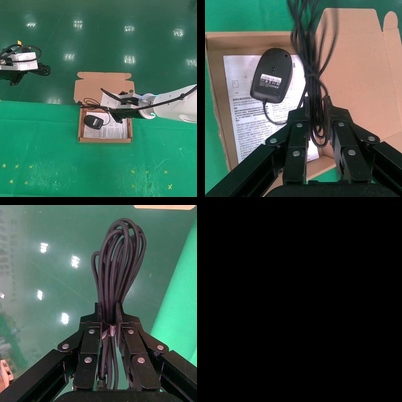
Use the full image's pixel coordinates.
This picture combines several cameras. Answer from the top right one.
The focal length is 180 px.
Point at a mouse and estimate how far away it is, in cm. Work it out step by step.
Location: (271, 80)
Endpoints: (265, 101), (280, 48)
Apparent size = √((280 − 265)² + (101 − 48)²) = 55 px
True size ≈ 9.4 cm
Distance = focal length × true size ÷ apparent size = 180 × 9.4 ÷ 55 = 30.8 cm
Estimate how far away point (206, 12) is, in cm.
28.5
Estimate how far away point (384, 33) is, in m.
0.40
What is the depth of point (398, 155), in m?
0.09
